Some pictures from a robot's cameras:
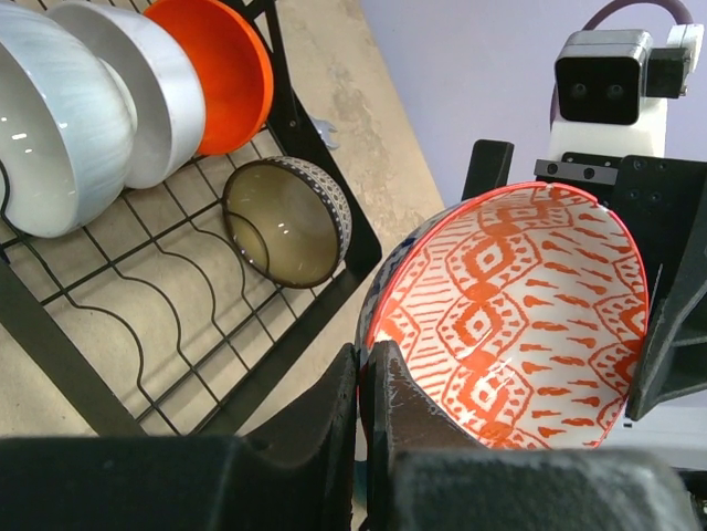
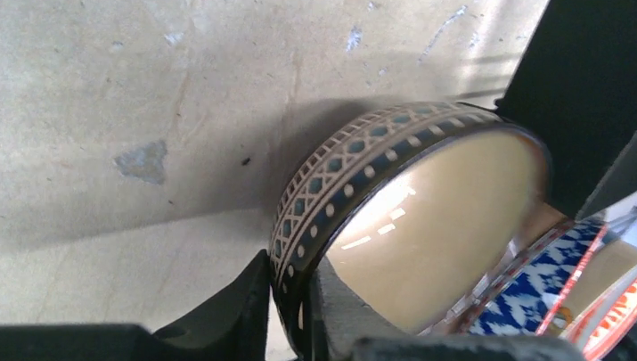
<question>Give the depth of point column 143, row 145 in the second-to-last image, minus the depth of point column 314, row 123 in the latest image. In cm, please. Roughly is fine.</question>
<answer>15 cm</answer>
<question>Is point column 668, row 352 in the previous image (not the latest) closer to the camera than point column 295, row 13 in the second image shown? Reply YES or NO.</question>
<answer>NO</answer>
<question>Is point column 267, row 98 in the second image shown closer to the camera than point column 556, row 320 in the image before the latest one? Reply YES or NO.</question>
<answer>YES</answer>
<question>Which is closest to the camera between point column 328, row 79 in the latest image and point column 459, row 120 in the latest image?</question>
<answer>Point column 459, row 120 in the latest image</answer>
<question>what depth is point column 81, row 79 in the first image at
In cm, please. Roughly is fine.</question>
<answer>~23 cm</answer>
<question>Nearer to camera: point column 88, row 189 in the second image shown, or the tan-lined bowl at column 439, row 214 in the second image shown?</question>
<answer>Point column 88, row 189 in the second image shown</answer>
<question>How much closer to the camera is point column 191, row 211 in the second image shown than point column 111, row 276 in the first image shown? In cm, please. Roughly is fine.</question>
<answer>20 cm</answer>
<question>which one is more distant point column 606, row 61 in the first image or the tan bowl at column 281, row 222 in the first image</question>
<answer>The tan bowl at column 281, row 222 in the first image</answer>
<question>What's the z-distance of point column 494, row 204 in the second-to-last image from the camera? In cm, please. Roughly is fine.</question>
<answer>~16 cm</answer>
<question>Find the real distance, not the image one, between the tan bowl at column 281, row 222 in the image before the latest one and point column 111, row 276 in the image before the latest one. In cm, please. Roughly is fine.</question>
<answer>~13 cm</answer>
